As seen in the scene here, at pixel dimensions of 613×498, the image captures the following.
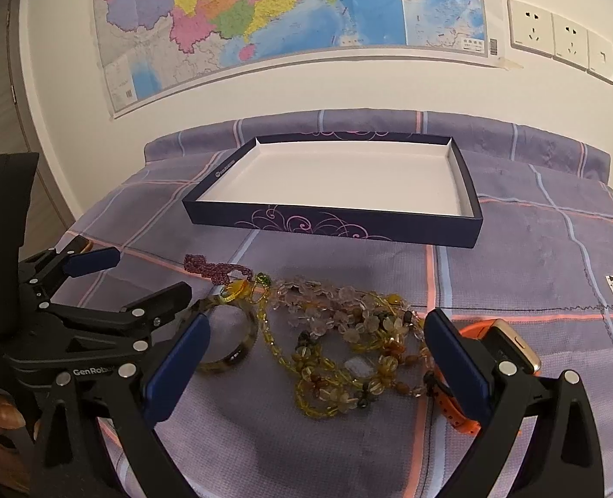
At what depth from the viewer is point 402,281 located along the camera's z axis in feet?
0.610

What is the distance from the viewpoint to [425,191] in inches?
10.37

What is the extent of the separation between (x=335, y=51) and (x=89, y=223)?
51.6cm

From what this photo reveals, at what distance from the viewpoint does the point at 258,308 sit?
190mm

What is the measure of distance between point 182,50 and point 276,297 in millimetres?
555

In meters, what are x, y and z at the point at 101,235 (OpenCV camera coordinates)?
(-0.317, -0.017, 0.319)

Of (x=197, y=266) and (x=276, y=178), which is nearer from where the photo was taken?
(x=197, y=266)

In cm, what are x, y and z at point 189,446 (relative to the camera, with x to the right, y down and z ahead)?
(-7.1, 11.9, 11.5)

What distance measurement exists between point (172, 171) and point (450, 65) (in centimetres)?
51.7

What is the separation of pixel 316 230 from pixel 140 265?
0.194 meters

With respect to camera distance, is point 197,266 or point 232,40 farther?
point 232,40

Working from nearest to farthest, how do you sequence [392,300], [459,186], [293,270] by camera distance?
[392,300] → [293,270] → [459,186]

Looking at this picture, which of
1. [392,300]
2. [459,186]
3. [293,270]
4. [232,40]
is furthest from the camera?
[232,40]

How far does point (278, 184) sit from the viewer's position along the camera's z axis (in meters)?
0.323

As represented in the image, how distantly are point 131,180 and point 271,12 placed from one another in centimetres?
42.9

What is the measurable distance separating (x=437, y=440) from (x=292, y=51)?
0.521 meters

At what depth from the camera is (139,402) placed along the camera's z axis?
56 mm

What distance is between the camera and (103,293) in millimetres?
225

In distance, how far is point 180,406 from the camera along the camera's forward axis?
137mm

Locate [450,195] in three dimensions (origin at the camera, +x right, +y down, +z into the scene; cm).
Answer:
(15.6, -5.6, 25.2)

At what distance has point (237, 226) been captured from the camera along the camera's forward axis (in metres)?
0.270

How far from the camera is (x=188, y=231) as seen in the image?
0.929ft

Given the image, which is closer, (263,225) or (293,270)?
(293,270)
